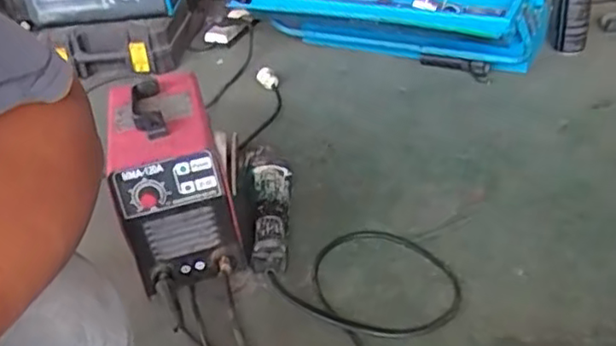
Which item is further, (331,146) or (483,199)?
(331,146)

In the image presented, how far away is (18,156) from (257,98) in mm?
1082

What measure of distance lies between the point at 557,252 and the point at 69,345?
27.73 inches

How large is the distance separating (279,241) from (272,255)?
0.02m

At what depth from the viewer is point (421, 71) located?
132.6 centimetres

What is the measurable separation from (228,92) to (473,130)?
539 millimetres

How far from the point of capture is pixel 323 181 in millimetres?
1081

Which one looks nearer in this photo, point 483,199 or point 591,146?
point 483,199

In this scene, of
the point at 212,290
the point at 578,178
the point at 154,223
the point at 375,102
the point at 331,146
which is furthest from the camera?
the point at 375,102

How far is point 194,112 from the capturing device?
85.4 centimetres

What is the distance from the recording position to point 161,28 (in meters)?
1.43

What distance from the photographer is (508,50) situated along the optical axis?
1.18 metres

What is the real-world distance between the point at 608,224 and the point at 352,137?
45.4 centimetres

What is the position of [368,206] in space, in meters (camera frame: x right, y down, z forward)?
(0.093, 0.052, 0.999)

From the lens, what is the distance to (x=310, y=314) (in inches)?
31.47

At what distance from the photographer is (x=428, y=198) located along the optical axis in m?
0.98

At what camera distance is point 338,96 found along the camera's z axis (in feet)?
4.61

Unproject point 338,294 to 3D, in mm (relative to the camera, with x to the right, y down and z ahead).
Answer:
(39, 156, 831)

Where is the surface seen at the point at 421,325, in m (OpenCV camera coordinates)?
(0.137, 0.184, 0.778)

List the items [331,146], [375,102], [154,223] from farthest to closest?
[375,102], [331,146], [154,223]

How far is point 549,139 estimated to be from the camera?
1.10 m

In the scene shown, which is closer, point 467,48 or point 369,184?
point 369,184

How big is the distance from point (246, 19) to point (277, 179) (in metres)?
0.72
